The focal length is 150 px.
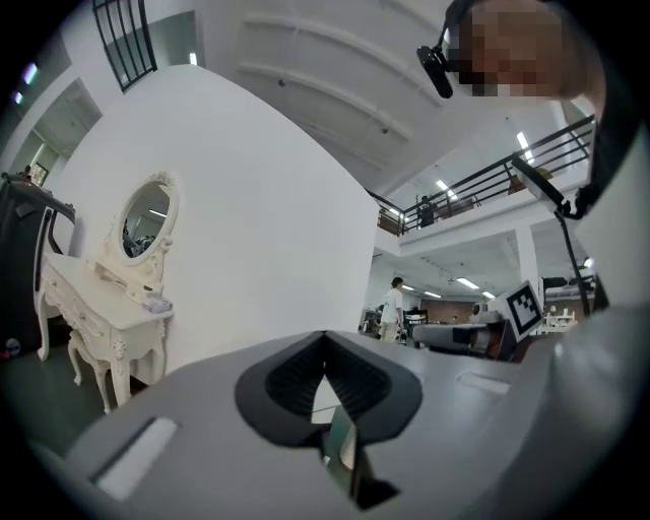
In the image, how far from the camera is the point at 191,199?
80.2cm

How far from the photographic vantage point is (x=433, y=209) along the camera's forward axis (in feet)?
9.28

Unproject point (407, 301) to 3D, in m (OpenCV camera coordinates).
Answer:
(3.543, 1.756, 5.836)

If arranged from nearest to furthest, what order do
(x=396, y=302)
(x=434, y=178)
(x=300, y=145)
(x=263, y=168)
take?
(x=263, y=168)
(x=300, y=145)
(x=396, y=302)
(x=434, y=178)

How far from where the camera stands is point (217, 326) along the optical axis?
0.77 metres

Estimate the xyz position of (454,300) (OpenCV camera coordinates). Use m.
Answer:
(5.333, 1.663, 5.012)

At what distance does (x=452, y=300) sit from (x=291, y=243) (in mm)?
7070

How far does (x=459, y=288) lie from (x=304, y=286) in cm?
637.7

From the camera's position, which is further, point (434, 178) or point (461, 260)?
point (434, 178)

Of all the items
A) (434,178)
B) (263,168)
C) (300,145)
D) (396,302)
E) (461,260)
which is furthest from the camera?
(434,178)

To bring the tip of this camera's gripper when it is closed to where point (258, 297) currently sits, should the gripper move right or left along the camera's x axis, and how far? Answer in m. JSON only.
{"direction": "left", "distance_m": 0.396}

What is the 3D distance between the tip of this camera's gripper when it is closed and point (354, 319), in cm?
104.3

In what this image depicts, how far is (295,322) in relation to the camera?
91.8 cm

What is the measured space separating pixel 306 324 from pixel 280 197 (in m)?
0.88

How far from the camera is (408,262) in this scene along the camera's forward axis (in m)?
3.78

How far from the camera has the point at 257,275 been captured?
0.89m

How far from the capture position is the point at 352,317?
3.445ft

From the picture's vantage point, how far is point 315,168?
1.15m

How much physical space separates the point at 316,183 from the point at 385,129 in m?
3.81

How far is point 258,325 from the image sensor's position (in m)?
0.84

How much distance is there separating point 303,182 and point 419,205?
3.34 m

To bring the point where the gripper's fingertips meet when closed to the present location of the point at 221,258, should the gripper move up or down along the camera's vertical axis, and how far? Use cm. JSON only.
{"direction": "up", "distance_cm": 5.8}

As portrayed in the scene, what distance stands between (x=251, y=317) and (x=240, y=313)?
0.07 meters

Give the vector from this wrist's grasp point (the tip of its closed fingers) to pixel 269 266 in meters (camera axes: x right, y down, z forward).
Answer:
(-0.338, -0.008, 0.812)

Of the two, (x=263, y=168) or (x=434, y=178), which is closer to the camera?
(x=263, y=168)

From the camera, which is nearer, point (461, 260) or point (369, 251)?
point (369, 251)

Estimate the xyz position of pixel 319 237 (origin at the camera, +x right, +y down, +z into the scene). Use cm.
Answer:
(-2.5, -15.4, 106.1)
